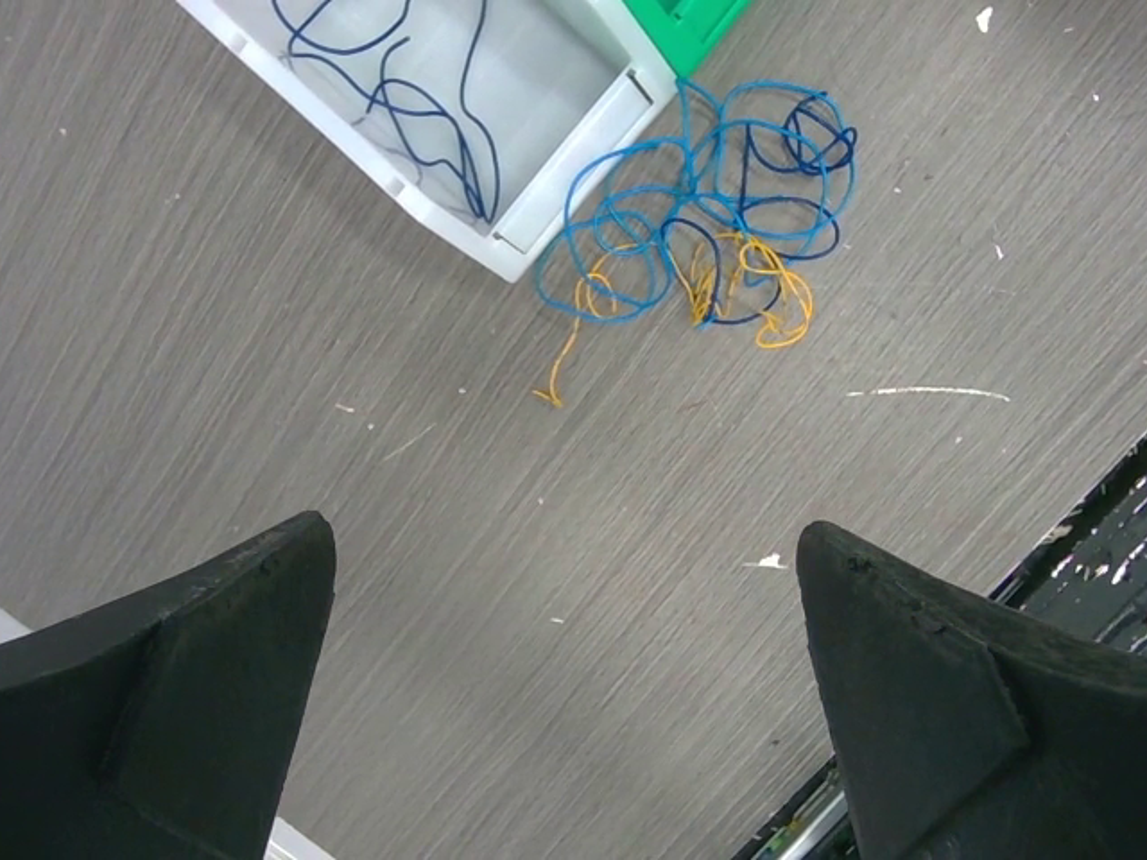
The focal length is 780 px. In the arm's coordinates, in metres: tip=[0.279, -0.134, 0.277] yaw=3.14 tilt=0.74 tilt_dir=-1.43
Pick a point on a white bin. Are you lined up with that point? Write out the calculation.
White bin: at (572, 79)
Going straight down, the gripper lands at: (636, 397)
Gap right in the image ≈ -0.031 m
Gap up in the image ≈ 0.158 m
Image right, in the arm's axes = (cos(yaw), sin(yaw)) = (cos(3.14), sin(3.14)) = (-1.000, 0.002)
Image up, in the arm's axes = (-sin(yaw), cos(yaw)) = (-0.002, -1.000)
Move = gap right × image right + gap up × image up = -0.031 × (-1.000, 0.002) + 0.158 × (-0.002, -1.000) = (0.031, -0.158) m
New position = tip + move = (0.279, -0.134) + (0.031, -0.158) = (0.310, -0.292) m
Length of the move = √(0.031² + (-0.158)²) = 0.161 m
Lined up (within 0.02 m)? 0.161 ≥ 0.02, so no
